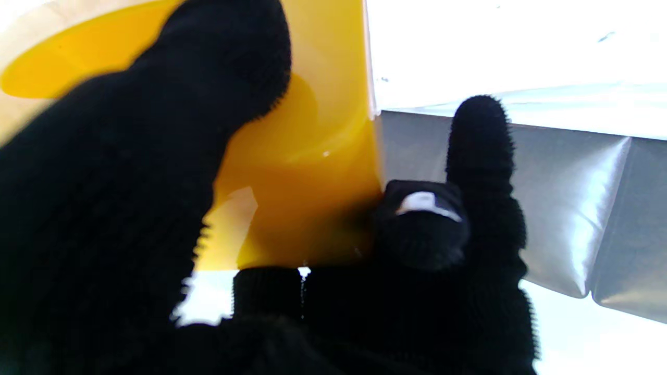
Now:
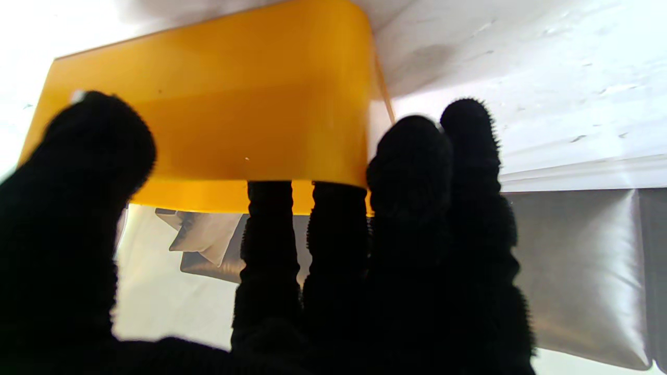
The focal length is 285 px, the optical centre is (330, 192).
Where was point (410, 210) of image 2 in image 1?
moved
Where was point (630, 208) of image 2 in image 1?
[618, 155]
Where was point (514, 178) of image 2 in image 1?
[519, 99]
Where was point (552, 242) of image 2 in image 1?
[533, 177]
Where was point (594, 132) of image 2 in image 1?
[626, 26]
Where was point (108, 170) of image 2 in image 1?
on the gripper
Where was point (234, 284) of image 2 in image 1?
hidden
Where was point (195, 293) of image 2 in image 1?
hidden
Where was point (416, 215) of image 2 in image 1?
moved
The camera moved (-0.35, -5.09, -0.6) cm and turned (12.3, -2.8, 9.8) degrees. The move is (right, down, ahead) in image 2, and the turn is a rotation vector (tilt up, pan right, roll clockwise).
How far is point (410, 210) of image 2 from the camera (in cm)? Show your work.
Same point in image 1: it moved, so can't triangulate
Depth ≈ 6.8 cm
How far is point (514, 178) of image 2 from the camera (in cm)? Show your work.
Same point in image 1: (519, 99)
Lens distortion: small
Without the rotation = (519, 99) rotated by (-12.3, 2.8, -9.8) degrees = (515, 130)
Parallax in y = 130 - 178 = -48 px
Pixels from centre = 130 - 192 = -62 px
Depth = (focal length · move down - pixels from centre · move ahead) / parallax = (285 · (-5.09) - (-62) · (-0.6)) / (-48) = (-1450.65 - 37.2) / (-48) = -1487.85 / (-48) = 31.0 cm
